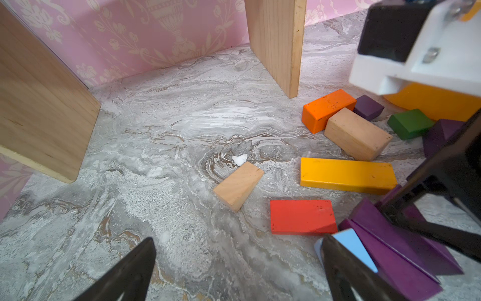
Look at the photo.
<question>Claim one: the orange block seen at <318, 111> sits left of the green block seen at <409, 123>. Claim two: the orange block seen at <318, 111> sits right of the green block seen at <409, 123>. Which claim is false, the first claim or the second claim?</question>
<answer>The second claim</answer>
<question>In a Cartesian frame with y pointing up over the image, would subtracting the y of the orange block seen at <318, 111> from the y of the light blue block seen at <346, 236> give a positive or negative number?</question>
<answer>Negative</answer>
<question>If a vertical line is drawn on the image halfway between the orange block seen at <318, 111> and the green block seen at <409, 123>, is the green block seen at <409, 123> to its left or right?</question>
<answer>Right</answer>
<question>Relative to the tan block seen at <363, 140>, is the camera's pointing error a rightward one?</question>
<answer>No</answer>
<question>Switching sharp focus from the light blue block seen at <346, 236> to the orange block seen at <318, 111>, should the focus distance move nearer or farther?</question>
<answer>Farther</answer>
